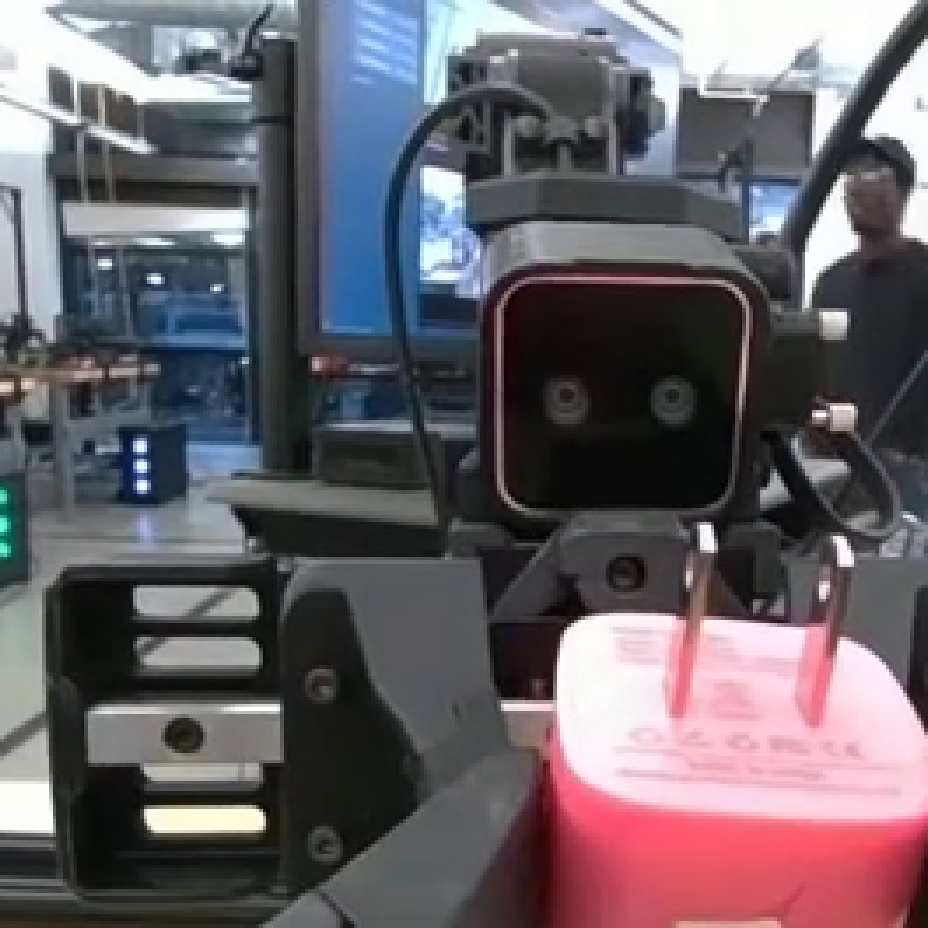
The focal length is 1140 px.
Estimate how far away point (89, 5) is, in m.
5.36
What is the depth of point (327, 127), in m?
0.90
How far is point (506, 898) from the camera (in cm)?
8.6
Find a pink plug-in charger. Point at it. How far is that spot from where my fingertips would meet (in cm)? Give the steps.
Where the fingertips would meet: pixel (723, 784), depth ≈ 11.0 cm
Pink plug-in charger: pixel (744, 789), depth ≈ 9.4 cm
Forward = object depth − fingertip depth = 9.4 − 11.0 = -1.6 cm
Right of the fingertips ≈ 0.0 cm
Down from the fingertips ≈ -0.2 cm
Total distance = √(forward² + right² + down²) = √((-1.6)² + 0.0² + (-0.2)²) = 1.6 cm
